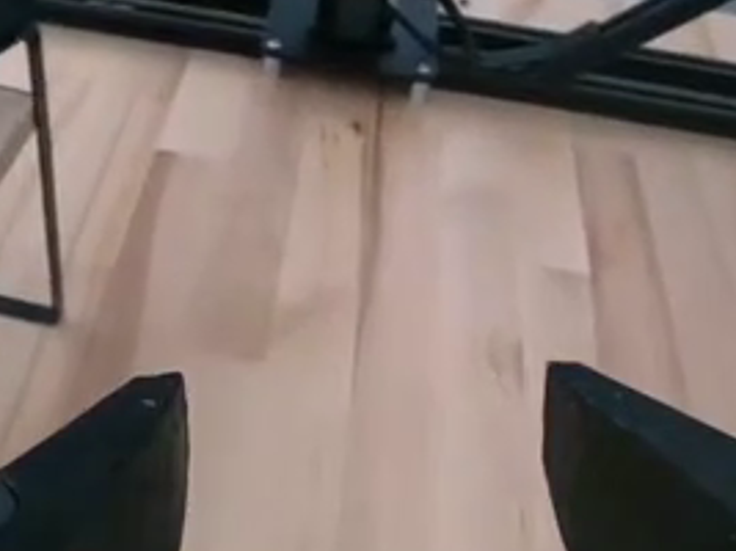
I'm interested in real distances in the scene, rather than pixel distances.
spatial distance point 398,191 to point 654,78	9.7 in
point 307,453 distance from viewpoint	17.1 in
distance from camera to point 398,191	22.6 in
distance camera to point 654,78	27.2 in
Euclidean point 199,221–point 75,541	18.4 in
